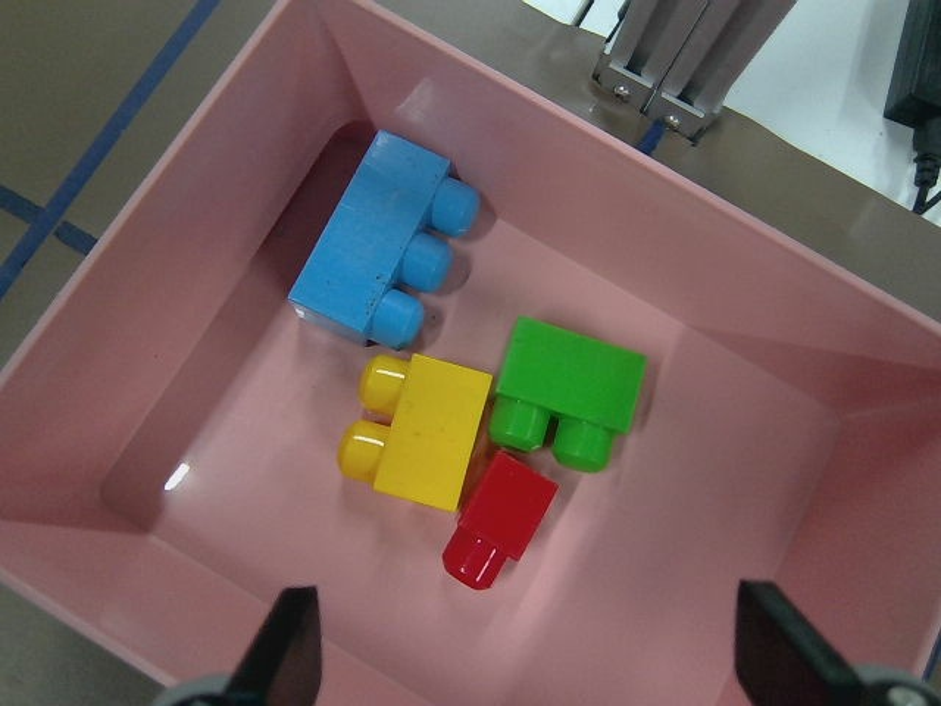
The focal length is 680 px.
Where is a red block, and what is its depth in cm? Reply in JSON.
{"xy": [497, 522], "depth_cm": 29.8}
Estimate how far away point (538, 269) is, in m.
0.355
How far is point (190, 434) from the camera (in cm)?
32.5
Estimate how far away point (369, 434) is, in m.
0.304
